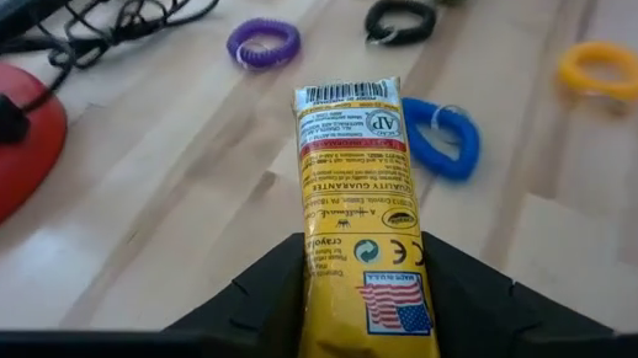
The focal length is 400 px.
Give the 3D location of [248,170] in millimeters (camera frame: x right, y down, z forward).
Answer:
(-40, -5, 226)

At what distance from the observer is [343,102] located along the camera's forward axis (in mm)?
118

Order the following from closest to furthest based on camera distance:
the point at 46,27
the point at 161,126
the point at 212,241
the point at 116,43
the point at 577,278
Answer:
the point at 577,278
the point at 212,241
the point at 161,126
the point at 116,43
the point at 46,27

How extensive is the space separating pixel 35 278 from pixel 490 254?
22.3 cm

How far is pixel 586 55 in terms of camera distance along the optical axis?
0.784 ft

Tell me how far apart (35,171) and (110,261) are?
0.082 meters

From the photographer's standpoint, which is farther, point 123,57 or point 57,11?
point 57,11

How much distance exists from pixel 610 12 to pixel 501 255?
211 millimetres

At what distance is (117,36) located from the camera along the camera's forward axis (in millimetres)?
294

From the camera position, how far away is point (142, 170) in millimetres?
235

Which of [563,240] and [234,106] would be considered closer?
[563,240]

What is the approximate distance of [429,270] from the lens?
90 millimetres

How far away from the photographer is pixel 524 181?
0.202m

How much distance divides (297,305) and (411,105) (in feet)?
0.557

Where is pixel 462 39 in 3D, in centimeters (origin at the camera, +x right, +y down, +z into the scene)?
(9.8, -9.5, 27.1)

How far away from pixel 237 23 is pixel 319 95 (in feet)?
0.731

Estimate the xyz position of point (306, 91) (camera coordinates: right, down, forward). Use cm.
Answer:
(-0.4, -2.7, 12.3)

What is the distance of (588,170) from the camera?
201mm

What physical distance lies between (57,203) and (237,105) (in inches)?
4.65

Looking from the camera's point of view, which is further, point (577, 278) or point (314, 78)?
point (314, 78)

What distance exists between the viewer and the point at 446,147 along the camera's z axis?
0.217 meters

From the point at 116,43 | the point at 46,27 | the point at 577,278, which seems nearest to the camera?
the point at 577,278

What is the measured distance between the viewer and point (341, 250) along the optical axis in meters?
0.092
